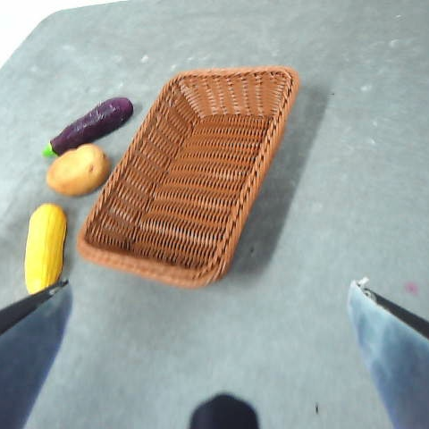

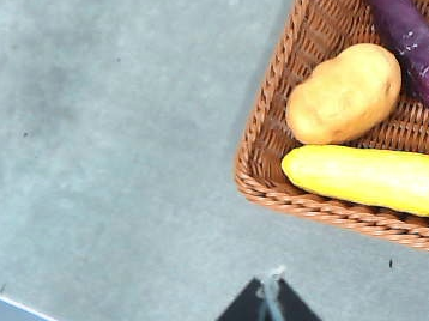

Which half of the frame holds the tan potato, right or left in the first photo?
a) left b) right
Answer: a) left
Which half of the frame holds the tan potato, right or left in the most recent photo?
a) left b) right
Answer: b) right
